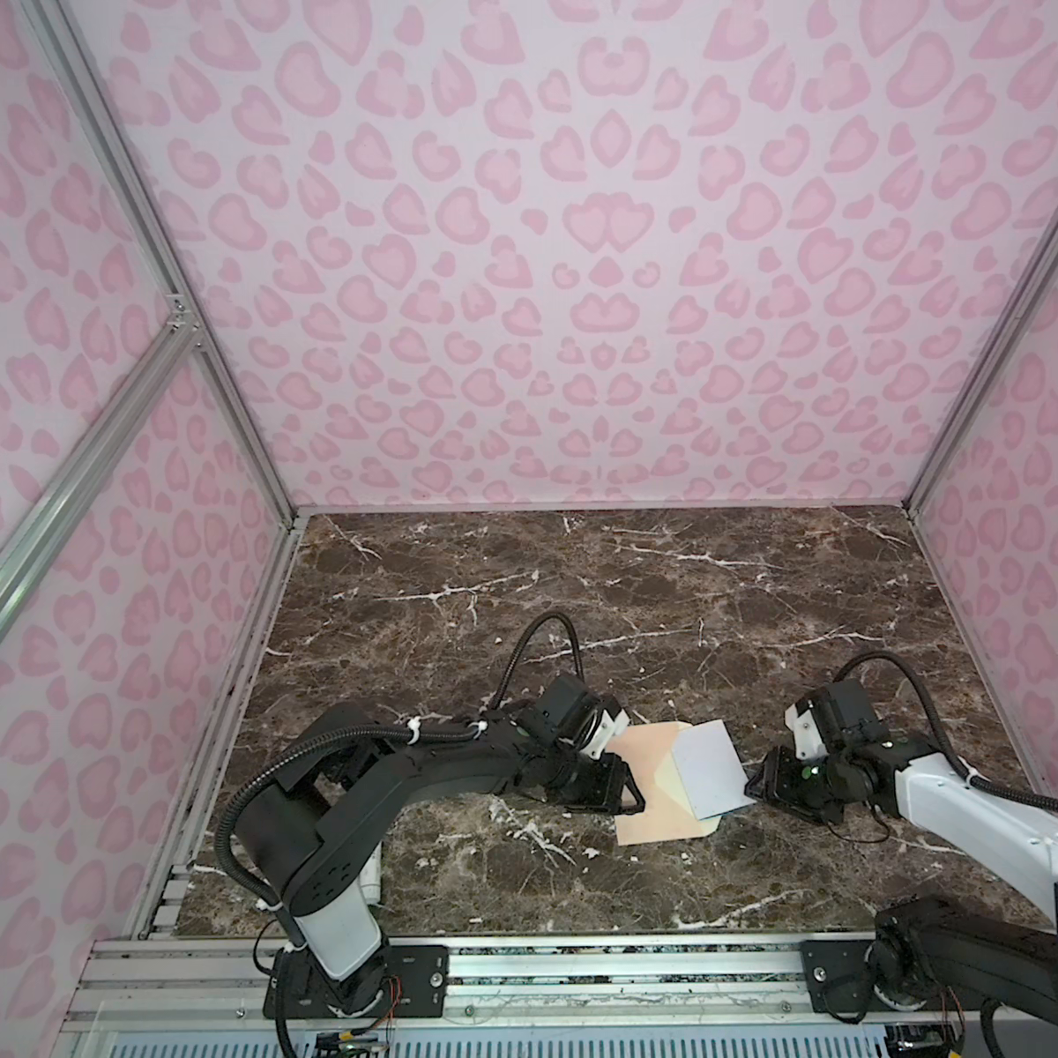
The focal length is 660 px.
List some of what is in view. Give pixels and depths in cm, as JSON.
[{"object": "aluminium frame diagonal bar", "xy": [99, 443], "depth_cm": 75.6}]
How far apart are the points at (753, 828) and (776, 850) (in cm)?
3.7
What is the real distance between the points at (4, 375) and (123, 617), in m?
0.315
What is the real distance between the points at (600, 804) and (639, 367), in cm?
66.1
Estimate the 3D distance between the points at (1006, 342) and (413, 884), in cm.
112.7
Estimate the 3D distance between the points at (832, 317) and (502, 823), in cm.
87.0
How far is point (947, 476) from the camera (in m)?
1.186
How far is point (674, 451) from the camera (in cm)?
117.9
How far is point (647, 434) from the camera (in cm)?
114.9
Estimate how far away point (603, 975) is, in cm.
76.4
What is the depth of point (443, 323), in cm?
99.4
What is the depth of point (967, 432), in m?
1.105
